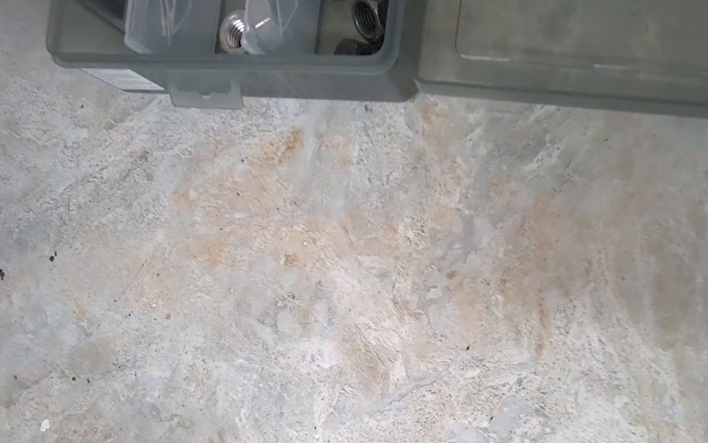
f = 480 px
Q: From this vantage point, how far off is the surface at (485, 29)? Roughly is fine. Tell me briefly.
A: Roughly 26 centimeters from the viewpoint.
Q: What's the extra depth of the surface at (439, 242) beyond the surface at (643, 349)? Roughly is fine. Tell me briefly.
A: About 5 centimeters further away.
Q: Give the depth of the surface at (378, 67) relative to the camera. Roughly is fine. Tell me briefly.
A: I'd say 22 centimeters.
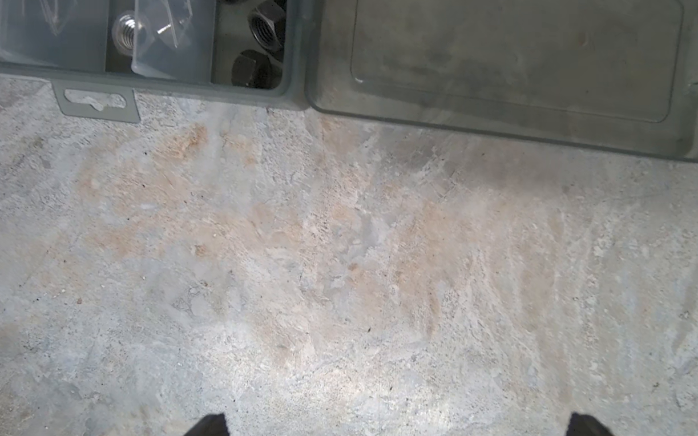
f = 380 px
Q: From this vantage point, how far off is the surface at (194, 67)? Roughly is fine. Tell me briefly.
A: Roughly 22 centimeters from the viewpoint.
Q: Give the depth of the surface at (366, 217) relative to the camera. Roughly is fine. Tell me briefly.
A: I'd say 22 centimeters.
